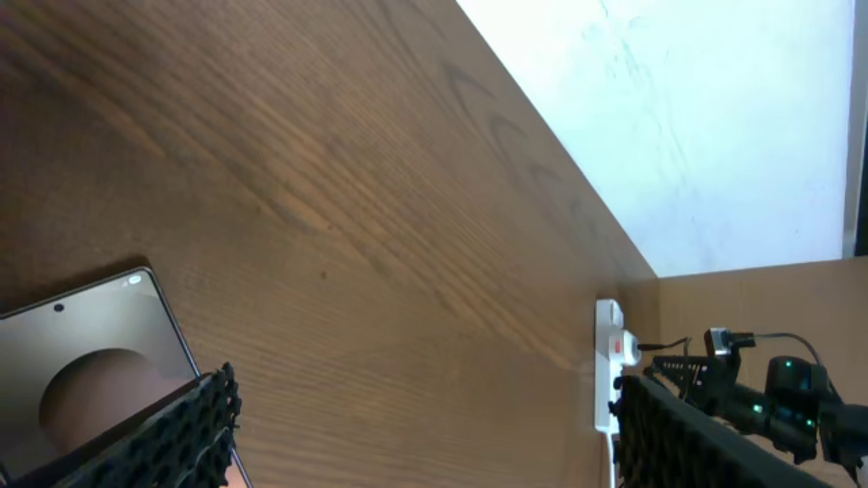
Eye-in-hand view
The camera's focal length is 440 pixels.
* **L/R of the phone w.r.t. gripper:** Left.
* **gripper approach offset of the phone:** 84 mm.
